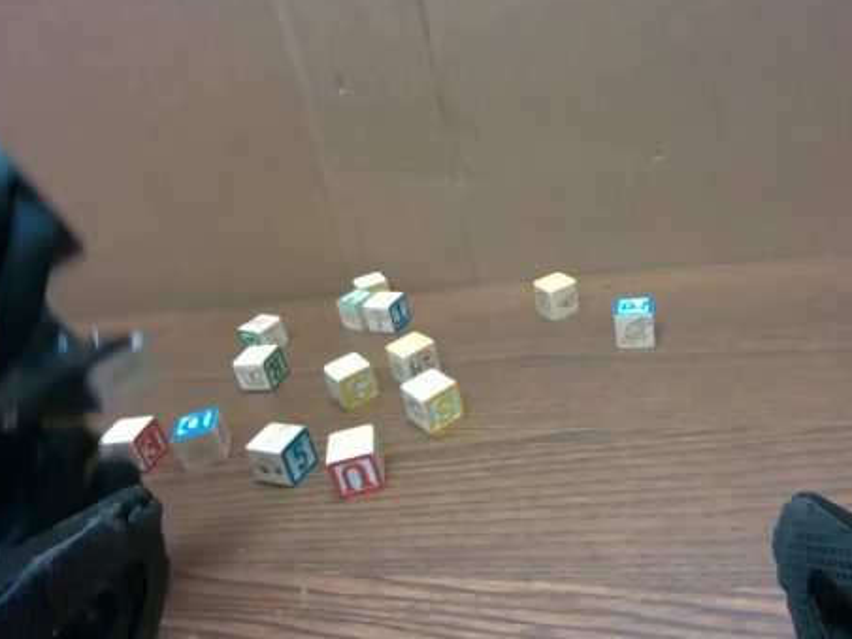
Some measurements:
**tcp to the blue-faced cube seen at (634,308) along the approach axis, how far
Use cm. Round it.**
Looks like 36 cm.

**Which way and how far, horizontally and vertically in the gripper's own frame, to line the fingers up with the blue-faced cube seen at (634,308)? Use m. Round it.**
It's 0.11 m to the right and 0.14 m down.

